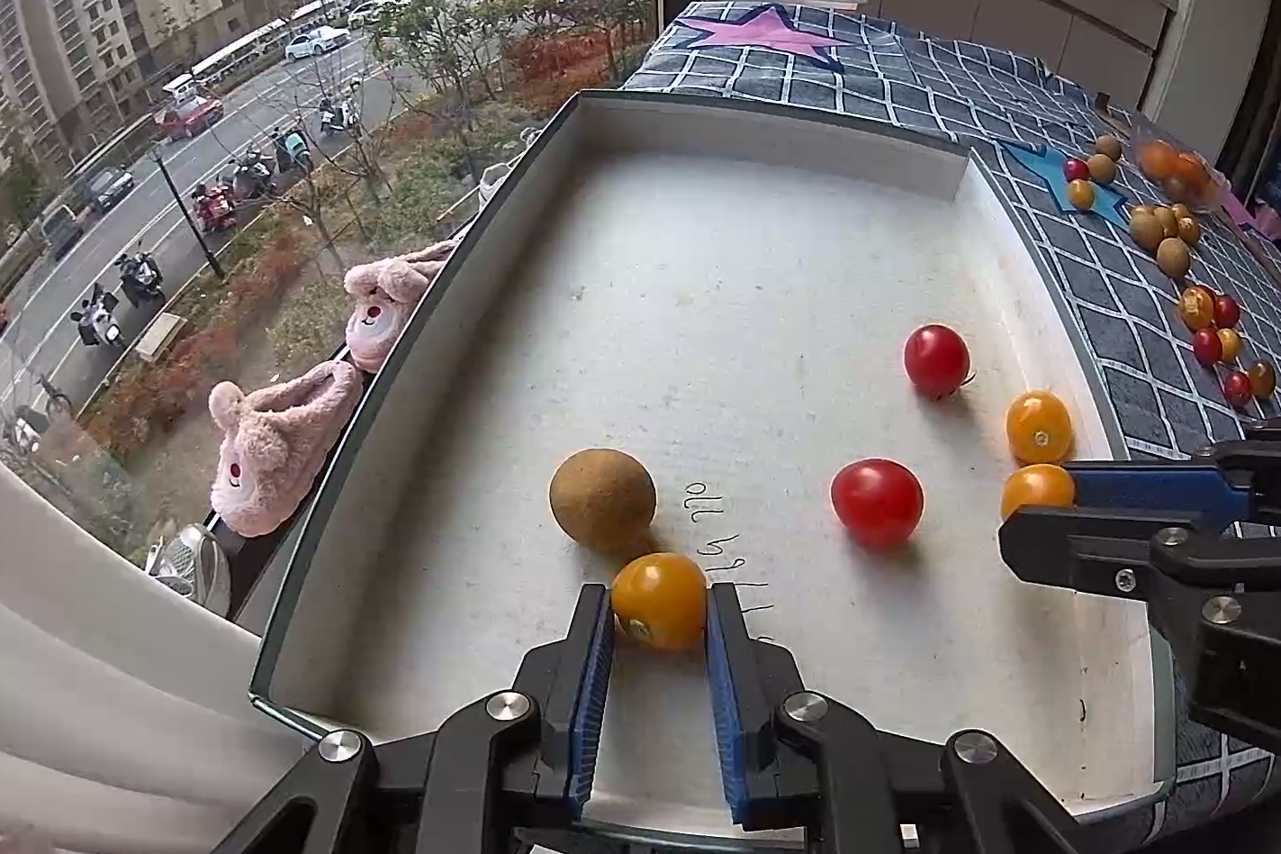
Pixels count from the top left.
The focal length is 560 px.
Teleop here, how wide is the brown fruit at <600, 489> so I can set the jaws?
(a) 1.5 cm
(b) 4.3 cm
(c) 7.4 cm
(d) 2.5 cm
d
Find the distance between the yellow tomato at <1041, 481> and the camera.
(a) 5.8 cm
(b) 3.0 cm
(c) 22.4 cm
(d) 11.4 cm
d
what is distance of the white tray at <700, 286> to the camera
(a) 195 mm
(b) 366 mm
a
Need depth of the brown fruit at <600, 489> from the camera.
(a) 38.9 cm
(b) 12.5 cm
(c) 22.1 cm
b
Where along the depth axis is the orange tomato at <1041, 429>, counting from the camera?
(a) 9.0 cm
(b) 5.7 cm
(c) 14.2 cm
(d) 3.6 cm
c
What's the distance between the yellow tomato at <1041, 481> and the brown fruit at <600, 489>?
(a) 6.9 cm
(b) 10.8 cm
b
